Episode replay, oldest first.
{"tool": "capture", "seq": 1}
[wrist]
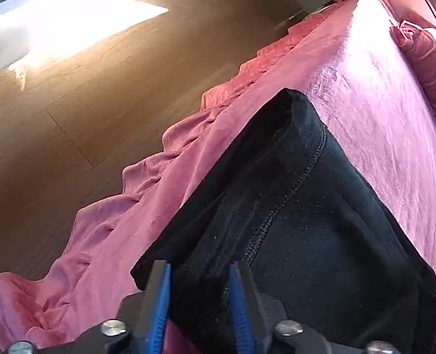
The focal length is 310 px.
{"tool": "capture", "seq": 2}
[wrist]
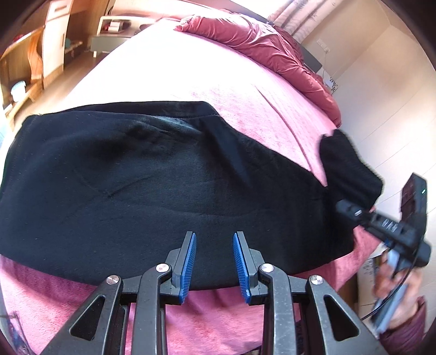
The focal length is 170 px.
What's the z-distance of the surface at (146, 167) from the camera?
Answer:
~0.184 m.
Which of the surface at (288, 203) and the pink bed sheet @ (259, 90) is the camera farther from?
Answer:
The pink bed sheet @ (259, 90).
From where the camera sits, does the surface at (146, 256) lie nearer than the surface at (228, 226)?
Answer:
Yes.
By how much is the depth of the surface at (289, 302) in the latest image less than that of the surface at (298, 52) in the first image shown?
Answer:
0.480 m.
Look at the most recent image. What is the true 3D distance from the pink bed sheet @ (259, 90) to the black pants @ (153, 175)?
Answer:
~0.488 m.
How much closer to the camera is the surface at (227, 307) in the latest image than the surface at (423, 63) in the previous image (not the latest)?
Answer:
0.708 m.
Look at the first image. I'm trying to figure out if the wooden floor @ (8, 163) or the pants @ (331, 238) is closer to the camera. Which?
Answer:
The pants.
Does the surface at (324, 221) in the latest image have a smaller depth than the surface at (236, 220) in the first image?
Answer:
No.
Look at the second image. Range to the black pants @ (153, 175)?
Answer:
~0.184 m.
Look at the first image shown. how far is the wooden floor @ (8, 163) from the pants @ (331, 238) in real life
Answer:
~0.561 m.
